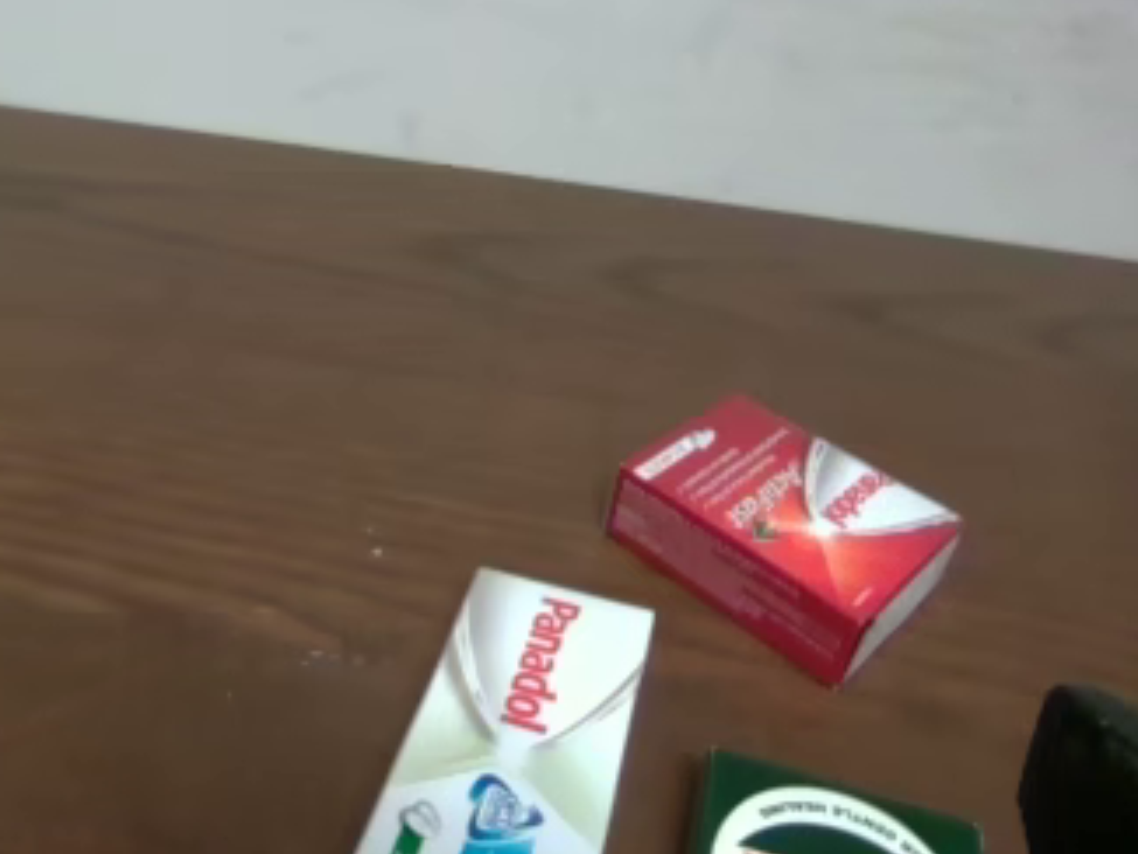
Which way should the camera pan to push the red Panadol box at pixel 807,540 further from the centre of the view, left or right? Answer: left
Which way should the gripper drift, left or right, to steer clear of the red Panadol box at pixel 807,540? Answer: left
